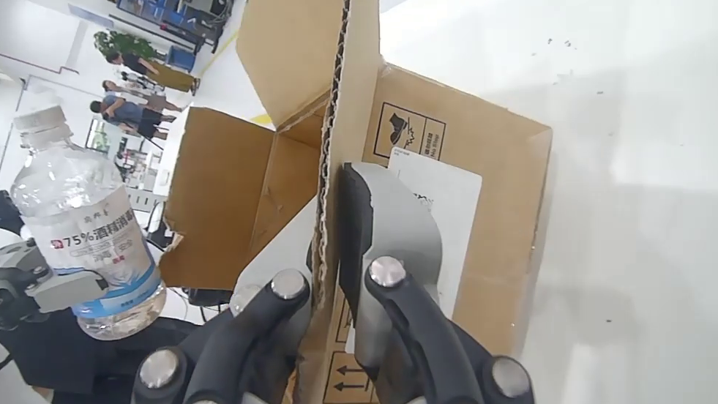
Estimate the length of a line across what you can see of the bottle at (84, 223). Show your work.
Actual size ≈ 18.3 cm
Opposite edges: (27, 114), (140, 329)
Apparent size = √((140 - 27)² + (329 - 114)²) = 243 px
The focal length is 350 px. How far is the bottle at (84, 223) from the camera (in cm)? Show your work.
Depth = focal length × actual size / apparent size = 350 × 18.3 / 243 = 26.4 cm
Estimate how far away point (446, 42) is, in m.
0.471
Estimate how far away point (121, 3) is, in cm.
502.9
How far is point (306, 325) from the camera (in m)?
0.090
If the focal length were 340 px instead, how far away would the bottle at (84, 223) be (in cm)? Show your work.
Depth = focal length × actual size / apparent size = 340 × 18.3 / 243 = 25.6 cm
